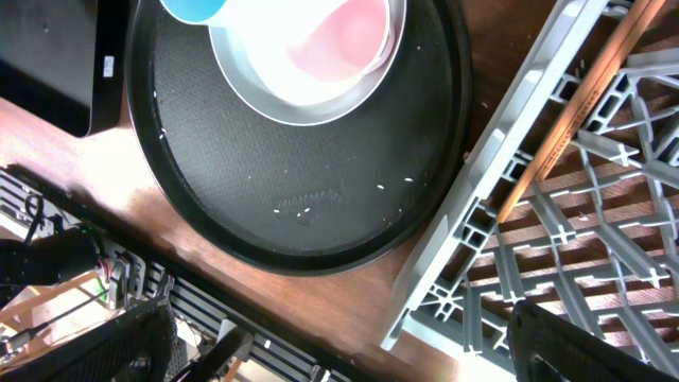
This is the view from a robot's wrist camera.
<question>Where along the depth axis is the spot at pixel 517,218, counting from the camera? Reply in plain English.</question>
<answer>In camera coordinates, the spot at pixel 517,218 has a depth of 11.6 inches.</answer>
<question>So how far away from us is the spot at pixel 568,17 in this picture? Reply in plain English.</question>
<answer>The spot at pixel 568,17 appears at a camera distance of 7.9 inches.</answer>
<question>What's the depth of the spot at pixel 552,259 in this frame? Reply in plain English.</question>
<answer>The spot at pixel 552,259 sits 11.6 inches from the camera.</answer>
<question>How far apart are the spot at pixel 517,218 and the spot at pixel 552,259 in real space, point to point? Reply in plain English.</question>
<answer>The actual distance between the spot at pixel 517,218 and the spot at pixel 552,259 is close to 1.9 inches.</answer>
